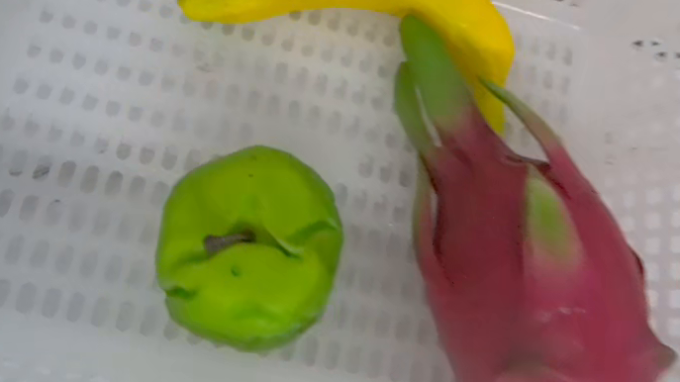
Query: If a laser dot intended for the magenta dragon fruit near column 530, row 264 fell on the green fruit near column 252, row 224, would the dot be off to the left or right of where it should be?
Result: left
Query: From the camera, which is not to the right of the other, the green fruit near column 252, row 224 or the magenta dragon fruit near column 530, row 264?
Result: the green fruit
